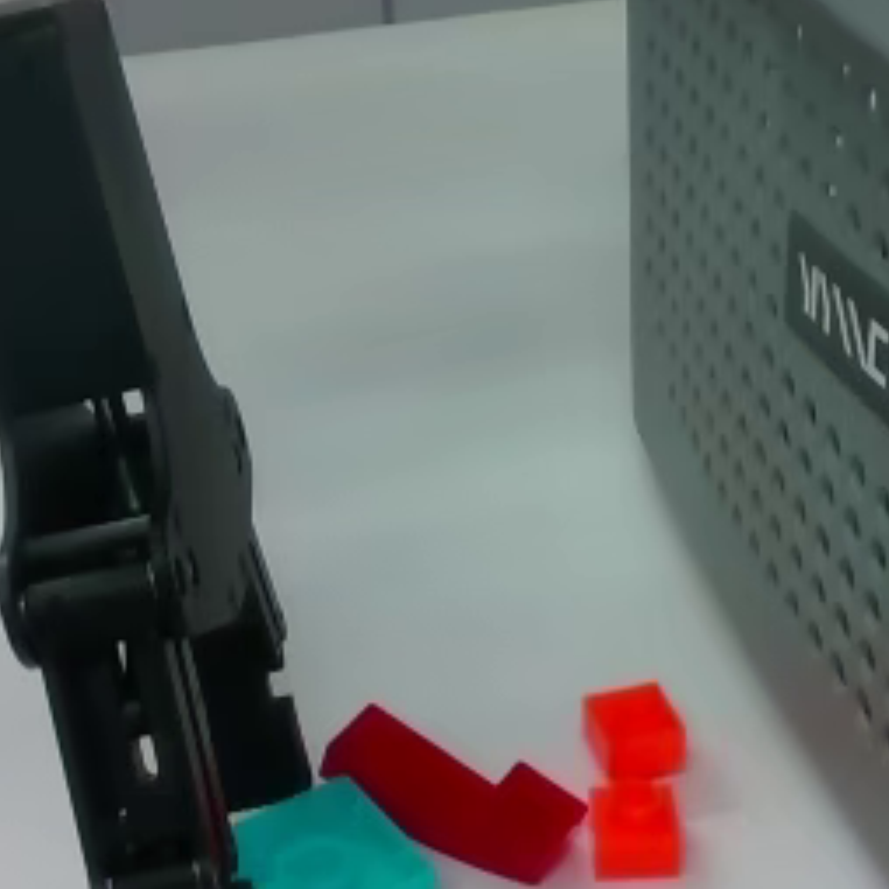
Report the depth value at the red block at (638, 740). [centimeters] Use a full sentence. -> Along the camera's viewing axis, the red block at (638, 740) is 40.0 cm out.
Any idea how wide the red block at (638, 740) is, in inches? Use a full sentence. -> In reality, the red block at (638, 740) is 0.7 in wide.
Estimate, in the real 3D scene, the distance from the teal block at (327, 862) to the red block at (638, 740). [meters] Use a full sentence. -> The 3D distance between the teal block at (327, 862) and the red block at (638, 740) comes to 0.065 m.
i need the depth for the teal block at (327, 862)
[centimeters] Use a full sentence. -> From the viewpoint of this photo, the teal block at (327, 862) is 37.3 cm away.
